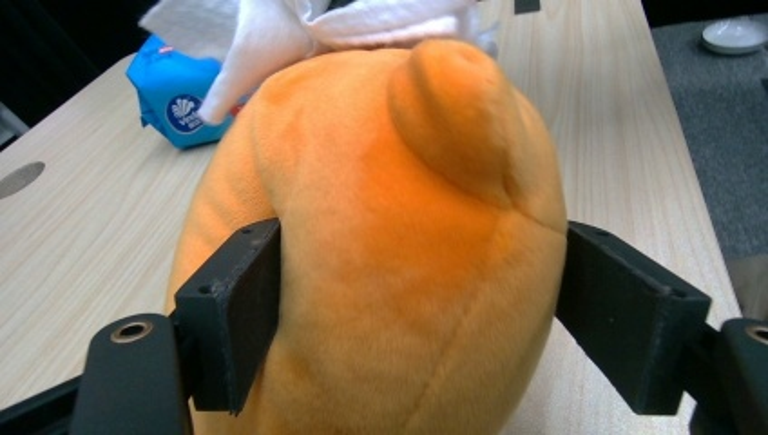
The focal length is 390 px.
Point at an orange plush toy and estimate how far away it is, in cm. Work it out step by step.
Pixel: (384, 147)
Endpoints: (182, 237), (564, 237)
Apparent size = 564 - 182 = 382 px
Physical size ~ 8.9 cm
Distance from the camera = focal length * physical size / apparent size = 390 * 8.9 / 382 = 9.1 cm
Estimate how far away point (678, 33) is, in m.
1.328
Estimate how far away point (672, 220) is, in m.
0.175
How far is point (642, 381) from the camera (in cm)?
7.0
